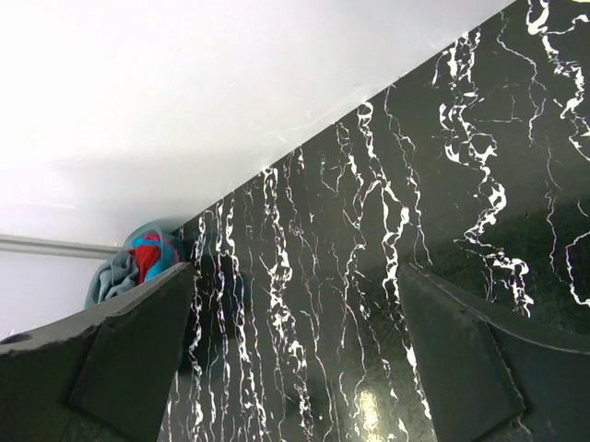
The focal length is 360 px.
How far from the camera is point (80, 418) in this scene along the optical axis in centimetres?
7.4

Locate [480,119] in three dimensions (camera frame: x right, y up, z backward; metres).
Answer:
(0.200, 0.117, -0.394)

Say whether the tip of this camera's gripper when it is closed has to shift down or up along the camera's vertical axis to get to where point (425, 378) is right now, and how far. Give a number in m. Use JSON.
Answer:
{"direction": "down", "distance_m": 0.033}

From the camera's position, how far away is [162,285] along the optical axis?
11.8 cm

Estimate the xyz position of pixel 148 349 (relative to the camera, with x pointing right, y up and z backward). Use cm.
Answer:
(-4.4, -3.7, -10.6)

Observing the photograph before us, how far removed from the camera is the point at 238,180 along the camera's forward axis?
27.68 inches

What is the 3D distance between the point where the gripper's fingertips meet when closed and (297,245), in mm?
424

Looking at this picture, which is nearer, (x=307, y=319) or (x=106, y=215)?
(x=307, y=319)

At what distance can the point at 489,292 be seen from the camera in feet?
1.182

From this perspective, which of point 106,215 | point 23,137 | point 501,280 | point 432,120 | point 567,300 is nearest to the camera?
point 567,300

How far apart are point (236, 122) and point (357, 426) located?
0.442 m

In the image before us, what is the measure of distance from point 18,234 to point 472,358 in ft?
3.175

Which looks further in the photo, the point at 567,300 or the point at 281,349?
the point at 281,349

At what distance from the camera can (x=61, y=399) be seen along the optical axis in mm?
68

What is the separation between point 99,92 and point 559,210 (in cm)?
51.7

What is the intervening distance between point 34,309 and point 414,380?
2.725ft

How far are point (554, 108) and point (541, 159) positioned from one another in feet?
0.168

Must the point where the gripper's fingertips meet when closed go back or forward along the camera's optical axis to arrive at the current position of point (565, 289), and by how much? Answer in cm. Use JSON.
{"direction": "forward", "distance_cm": 16.7}

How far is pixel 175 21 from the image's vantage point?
0.362 m

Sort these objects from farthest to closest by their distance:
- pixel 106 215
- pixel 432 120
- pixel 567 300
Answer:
pixel 106 215, pixel 432 120, pixel 567 300

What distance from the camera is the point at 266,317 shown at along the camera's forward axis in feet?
1.958

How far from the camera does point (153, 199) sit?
2.384 ft

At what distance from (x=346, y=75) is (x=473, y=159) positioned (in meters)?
0.194

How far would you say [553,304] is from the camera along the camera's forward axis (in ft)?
1.051

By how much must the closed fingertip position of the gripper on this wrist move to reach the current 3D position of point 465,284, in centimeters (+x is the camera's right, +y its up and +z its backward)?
(17.7, -4.4, -22.9)

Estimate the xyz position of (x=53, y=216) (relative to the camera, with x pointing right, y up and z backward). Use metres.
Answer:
(-0.506, 0.017, -0.735)
